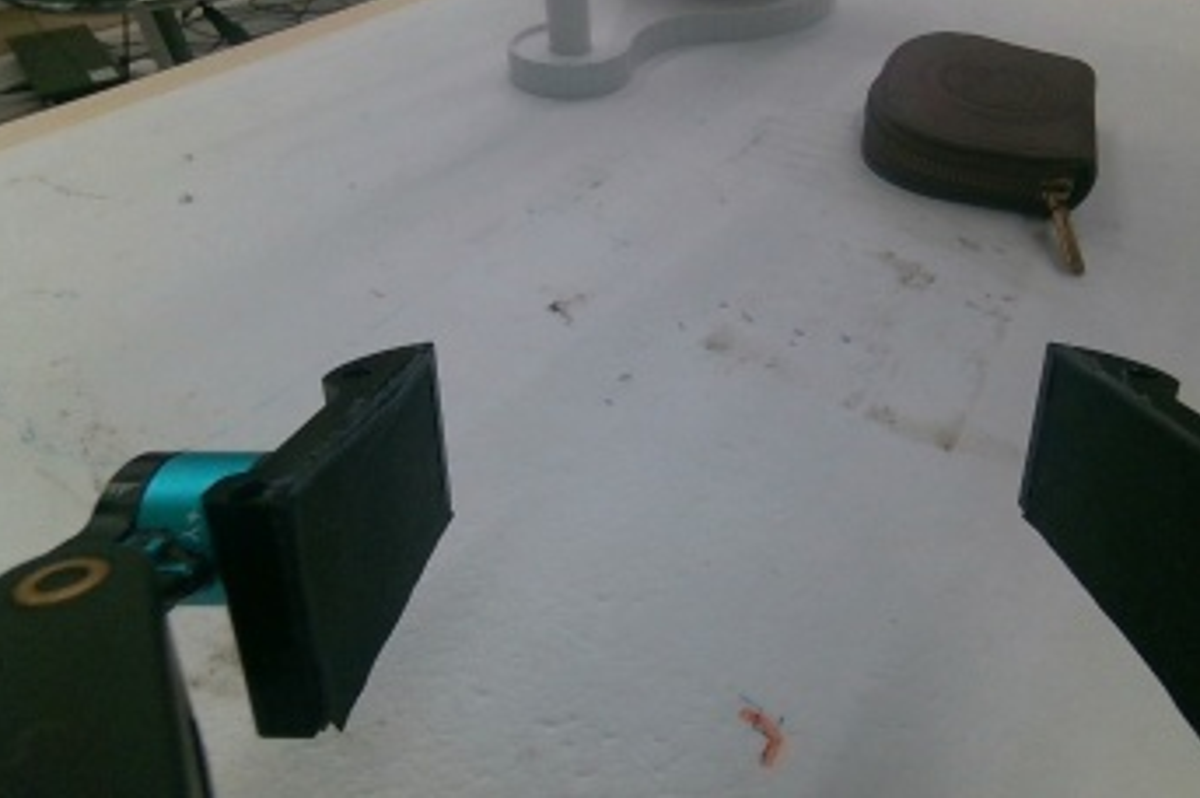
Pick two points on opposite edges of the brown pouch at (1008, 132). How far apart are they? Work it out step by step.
True span ≈ 9.3 cm
Edge pixels: (883, 69), (1095, 176)
Span in the image = sqrt((1095 - 883)^2 + (176 - 69)^2) = 237 px
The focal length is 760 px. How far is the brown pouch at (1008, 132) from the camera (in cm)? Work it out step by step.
Distance from the camera = focal length * true span / span in the image = 760 * 9.3 / 237 = 29.8 cm
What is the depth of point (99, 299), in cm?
23.4
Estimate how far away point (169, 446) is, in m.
0.191
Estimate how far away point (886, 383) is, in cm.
21.5
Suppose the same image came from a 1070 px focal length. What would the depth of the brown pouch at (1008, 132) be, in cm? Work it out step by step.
Distance from the camera = focal length * true span / span in the image = 1070 * 9.3 / 237 = 42.0 cm
